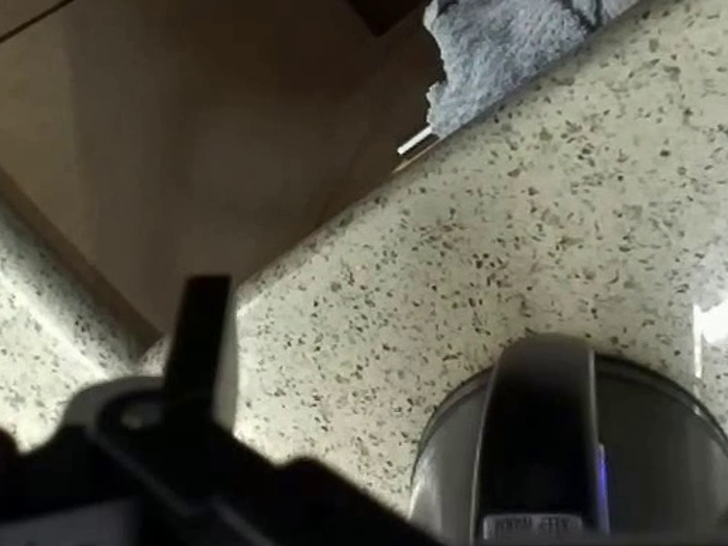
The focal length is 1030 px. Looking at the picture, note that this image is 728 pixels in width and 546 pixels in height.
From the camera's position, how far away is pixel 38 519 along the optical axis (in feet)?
0.36

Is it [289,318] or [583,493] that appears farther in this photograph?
[289,318]

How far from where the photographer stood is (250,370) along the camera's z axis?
20.50 inches

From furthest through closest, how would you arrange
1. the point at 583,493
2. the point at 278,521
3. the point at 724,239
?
the point at 724,239 > the point at 583,493 > the point at 278,521

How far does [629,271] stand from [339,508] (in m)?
0.38

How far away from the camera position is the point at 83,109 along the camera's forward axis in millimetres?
663

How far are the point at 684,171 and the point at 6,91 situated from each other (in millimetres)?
399

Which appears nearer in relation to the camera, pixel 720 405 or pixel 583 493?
pixel 583 493

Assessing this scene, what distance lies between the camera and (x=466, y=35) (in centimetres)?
51.6

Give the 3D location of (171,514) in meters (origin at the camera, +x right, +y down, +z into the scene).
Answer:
(-0.019, 0.023, 0.102)

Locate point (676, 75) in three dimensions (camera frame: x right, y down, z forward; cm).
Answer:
(12.4, -7.9, 41.1)

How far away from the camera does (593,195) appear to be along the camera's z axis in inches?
17.38

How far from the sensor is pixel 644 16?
0.41 metres

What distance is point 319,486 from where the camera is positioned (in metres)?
0.10

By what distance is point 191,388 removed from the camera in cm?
12.4

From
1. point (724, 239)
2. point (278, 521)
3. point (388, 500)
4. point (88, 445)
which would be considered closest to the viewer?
point (278, 521)

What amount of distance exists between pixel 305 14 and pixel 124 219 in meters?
0.51

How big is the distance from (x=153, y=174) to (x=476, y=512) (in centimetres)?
43.9

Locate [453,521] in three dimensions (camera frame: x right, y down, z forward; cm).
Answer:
(3.6, 10.0, 42.5)

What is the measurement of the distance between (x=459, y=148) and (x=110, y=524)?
349 mm

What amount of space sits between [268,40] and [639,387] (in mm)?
610

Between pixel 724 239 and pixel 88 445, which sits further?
pixel 724 239

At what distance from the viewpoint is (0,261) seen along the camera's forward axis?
0.52 m
